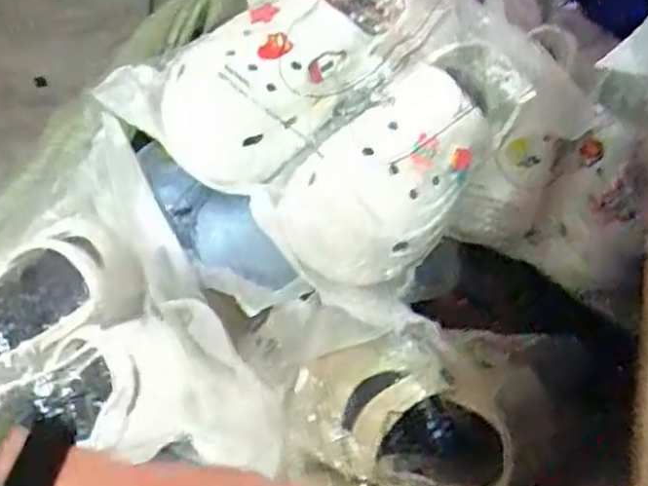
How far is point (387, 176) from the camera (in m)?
0.548
